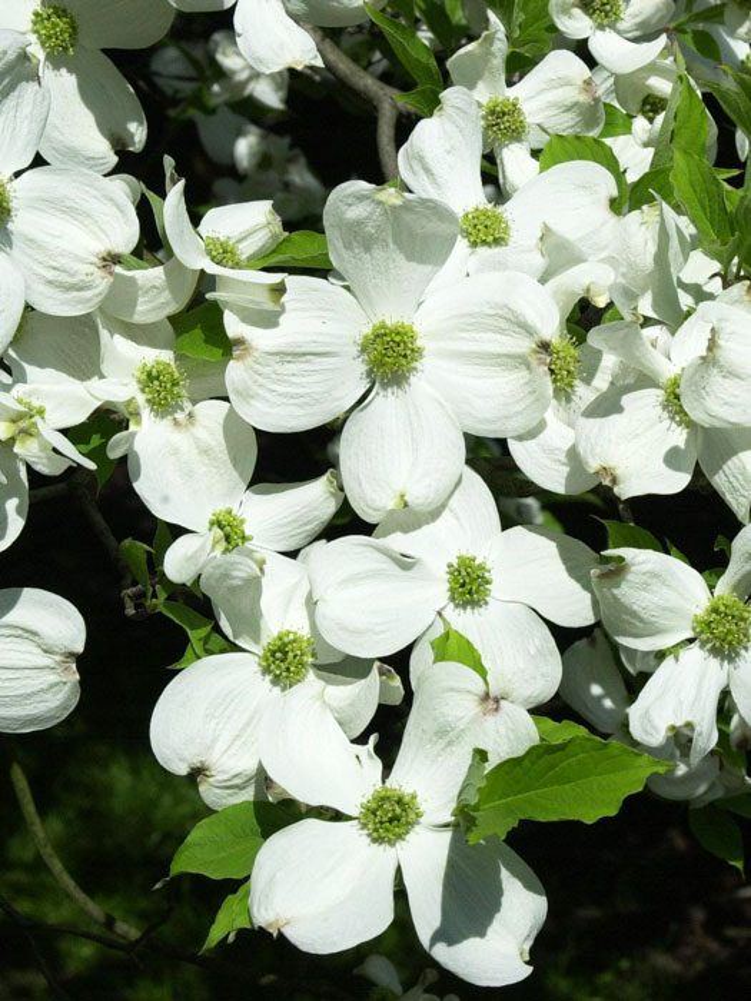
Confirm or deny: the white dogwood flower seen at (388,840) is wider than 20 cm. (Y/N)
N
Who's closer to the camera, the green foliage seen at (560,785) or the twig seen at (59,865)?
the green foliage
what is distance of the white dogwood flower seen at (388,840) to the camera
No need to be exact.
44 cm
